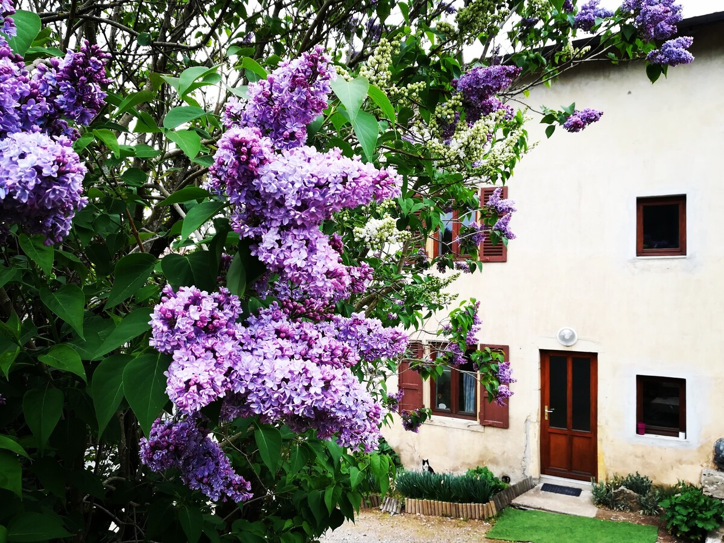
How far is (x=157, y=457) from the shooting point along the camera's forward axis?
1.52 m

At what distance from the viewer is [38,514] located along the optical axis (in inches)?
43.3

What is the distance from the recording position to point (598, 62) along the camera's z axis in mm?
8031

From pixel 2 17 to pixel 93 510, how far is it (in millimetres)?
1598

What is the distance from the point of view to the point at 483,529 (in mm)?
7328

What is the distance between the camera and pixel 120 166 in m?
2.39

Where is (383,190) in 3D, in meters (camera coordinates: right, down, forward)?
(0.04, -0.16, 1.10)

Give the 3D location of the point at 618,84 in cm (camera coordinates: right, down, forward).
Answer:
(383, -280, 815)

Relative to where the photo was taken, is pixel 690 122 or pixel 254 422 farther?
pixel 690 122

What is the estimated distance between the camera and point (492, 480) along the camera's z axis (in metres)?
8.40

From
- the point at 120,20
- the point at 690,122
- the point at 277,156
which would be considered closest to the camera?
the point at 277,156

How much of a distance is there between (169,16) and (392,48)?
154 centimetres

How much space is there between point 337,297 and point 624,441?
7.98 meters

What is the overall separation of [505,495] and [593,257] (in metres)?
3.77

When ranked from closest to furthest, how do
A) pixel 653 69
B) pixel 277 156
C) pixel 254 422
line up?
1. pixel 277 156
2. pixel 254 422
3. pixel 653 69

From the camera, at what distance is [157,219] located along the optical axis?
2229 millimetres

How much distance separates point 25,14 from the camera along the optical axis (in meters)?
1.24

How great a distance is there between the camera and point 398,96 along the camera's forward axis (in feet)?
7.38

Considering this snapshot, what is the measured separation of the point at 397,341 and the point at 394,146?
31.3 inches

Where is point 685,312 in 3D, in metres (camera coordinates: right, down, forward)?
(4.56, 0.57, 7.69)

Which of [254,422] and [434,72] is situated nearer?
[254,422]

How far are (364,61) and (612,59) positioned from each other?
166cm

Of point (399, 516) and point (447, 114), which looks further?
point (399, 516)
